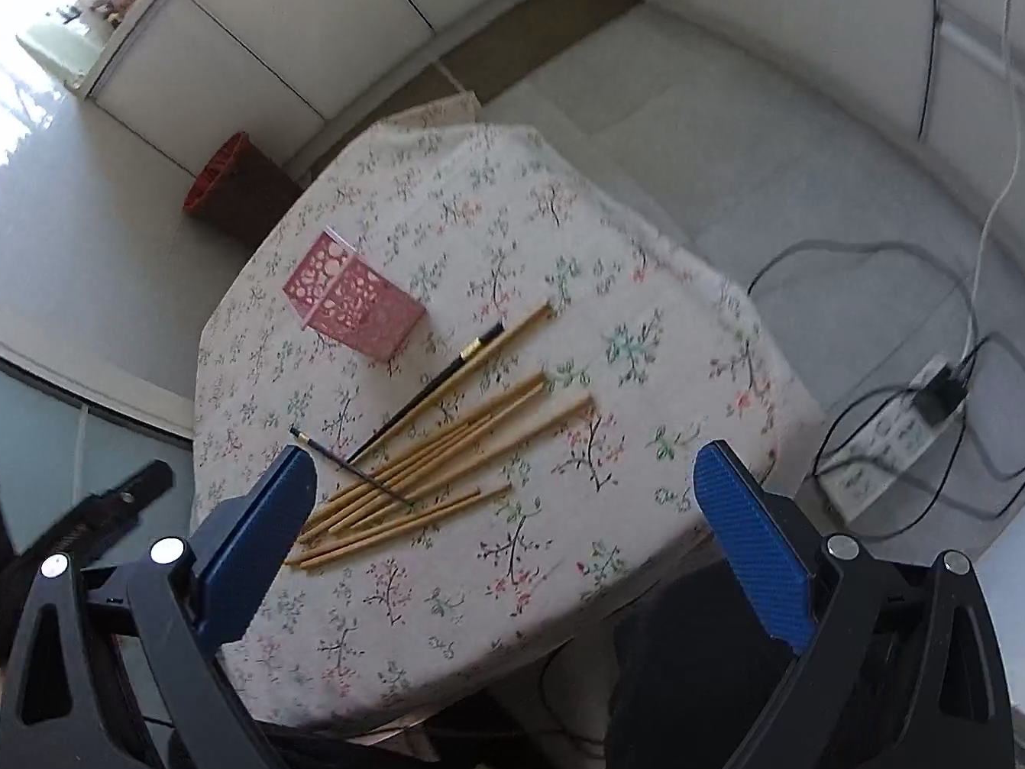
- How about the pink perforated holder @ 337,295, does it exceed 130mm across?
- No
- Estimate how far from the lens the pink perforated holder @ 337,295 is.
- 366mm
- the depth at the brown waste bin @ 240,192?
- 998mm
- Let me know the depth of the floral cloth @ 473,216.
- 459mm
